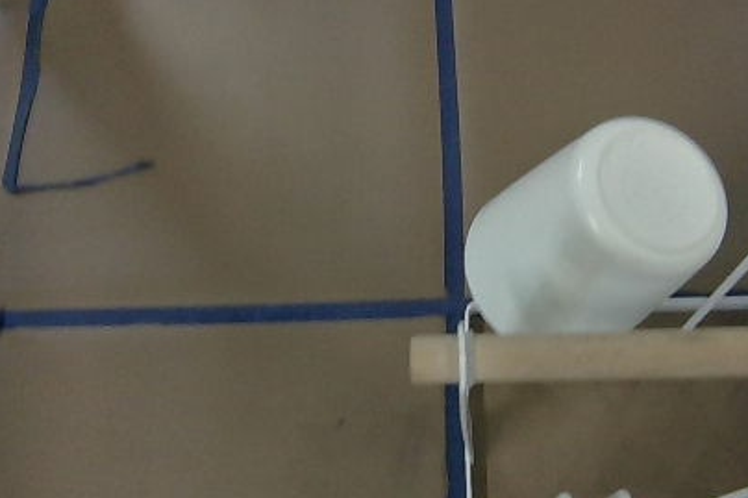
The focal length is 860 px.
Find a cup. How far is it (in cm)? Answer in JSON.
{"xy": [585, 243], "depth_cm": 27.1}
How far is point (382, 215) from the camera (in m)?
0.449
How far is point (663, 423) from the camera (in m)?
0.401
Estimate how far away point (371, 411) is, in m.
0.412
